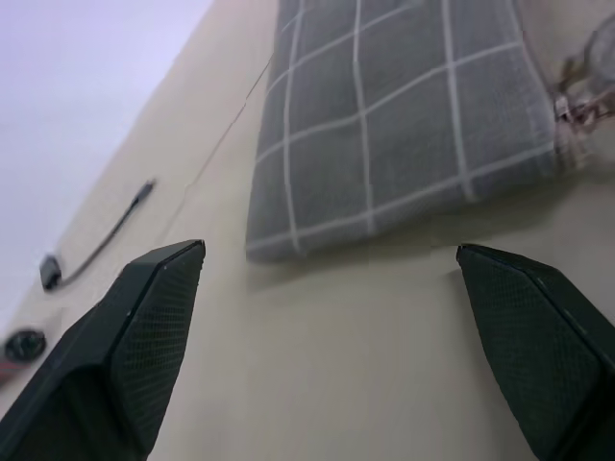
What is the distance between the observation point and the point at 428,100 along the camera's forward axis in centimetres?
10.8

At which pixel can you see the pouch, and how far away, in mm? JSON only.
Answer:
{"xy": [405, 125], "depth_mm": 112}

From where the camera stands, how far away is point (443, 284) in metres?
0.102

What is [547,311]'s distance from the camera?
0.065m

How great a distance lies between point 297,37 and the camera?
169mm

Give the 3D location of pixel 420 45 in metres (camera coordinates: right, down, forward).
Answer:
(0.035, -0.057, 0.116)

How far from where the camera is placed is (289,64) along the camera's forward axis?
0.164 meters

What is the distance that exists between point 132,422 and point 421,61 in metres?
0.116

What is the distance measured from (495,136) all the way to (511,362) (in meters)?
0.052

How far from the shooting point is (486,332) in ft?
0.278

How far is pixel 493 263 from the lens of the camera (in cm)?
8.3

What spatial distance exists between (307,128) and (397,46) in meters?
0.040

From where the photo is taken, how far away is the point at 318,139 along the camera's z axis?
135 millimetres

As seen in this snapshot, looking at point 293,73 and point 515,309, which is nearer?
point 515,309

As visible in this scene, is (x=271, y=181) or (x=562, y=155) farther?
(x=271, y=181)

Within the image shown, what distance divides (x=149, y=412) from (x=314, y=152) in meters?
0.095

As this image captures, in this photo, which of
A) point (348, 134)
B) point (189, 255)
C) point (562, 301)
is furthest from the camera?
point (348, 134)

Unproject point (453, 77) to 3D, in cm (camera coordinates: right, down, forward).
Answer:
(4.0, -4.2, 10.3)
